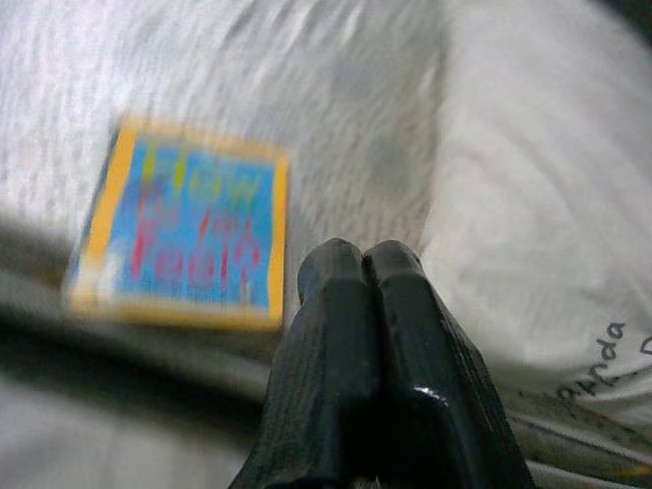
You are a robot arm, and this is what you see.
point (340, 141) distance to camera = 51 centimetres.
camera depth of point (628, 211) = 36 centimetres.
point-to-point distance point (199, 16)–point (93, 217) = 32 centimetres.
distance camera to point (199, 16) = 53 centimetres.
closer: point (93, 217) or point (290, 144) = Point (93, 217).
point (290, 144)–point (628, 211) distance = 34 centimetres.
